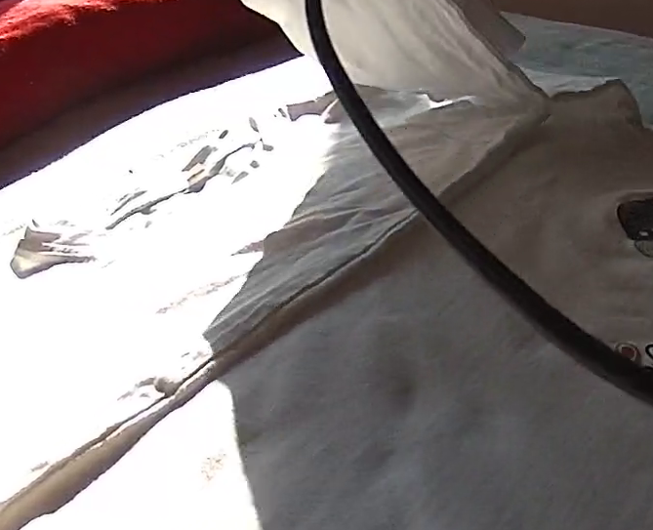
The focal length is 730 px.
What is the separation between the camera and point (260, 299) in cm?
30.9

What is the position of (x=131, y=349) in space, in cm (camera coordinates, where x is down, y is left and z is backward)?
(3.4, 8.1, -29.3)

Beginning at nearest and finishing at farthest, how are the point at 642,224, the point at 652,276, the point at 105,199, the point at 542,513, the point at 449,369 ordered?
1. the point at 542,513
2. the point at 449,369
3. the point at 652,276
4. the point at 642,224
5. the point at 105,199

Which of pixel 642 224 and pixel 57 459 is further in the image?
pixel 642 224

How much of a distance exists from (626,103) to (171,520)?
392mm

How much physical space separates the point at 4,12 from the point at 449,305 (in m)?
0.61

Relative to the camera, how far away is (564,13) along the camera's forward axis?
1.76 meters

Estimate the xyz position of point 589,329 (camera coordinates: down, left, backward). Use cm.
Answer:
(2.3, -10.1, -26.9)

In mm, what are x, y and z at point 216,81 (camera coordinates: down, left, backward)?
(-174, 102, -665)

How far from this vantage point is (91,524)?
0.717 feet

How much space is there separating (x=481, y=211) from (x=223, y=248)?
128 millimetres

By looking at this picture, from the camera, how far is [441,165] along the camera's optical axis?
0.40 m

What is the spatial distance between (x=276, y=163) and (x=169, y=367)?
19.0cm

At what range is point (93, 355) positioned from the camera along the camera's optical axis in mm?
294

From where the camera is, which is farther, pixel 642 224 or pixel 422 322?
pixel 642 224

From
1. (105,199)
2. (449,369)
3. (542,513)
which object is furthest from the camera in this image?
(105,199)

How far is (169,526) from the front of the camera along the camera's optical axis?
0.705ft

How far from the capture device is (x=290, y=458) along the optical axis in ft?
0.77

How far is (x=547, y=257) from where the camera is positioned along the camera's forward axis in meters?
0.31

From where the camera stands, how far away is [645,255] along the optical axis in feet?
1.01

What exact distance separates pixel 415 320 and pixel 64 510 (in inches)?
5.93

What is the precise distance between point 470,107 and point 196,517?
13.85 inches
